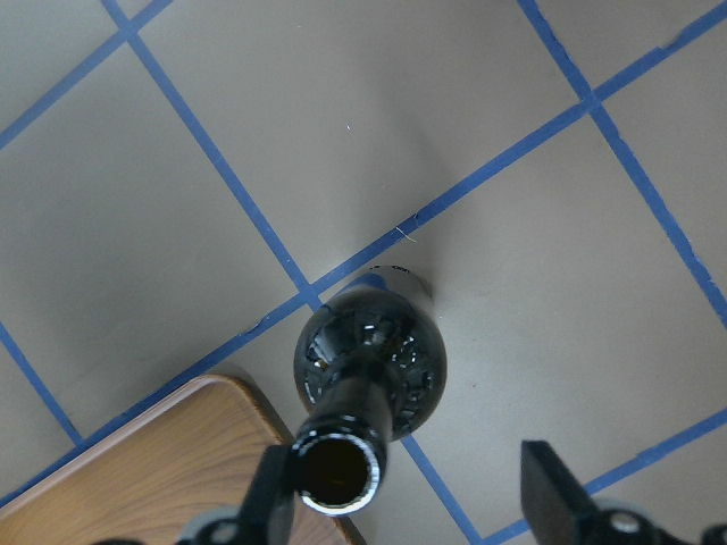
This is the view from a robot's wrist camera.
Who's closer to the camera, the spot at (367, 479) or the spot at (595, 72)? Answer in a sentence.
When the spot at (367, 479) and the spot at (595, 72) are compared by distance to the camera, the closer is the spot at (367, 479).
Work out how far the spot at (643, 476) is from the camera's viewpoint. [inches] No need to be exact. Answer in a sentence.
The distance between the lens and the spot at (643, 476) is 15in.
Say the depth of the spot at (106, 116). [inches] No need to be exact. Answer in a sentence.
The photo places the spot at (106, 116) at a depth of 16in.
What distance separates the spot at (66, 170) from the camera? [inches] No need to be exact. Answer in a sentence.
The spot at (66, 170) has a depth from the camera of 16in.
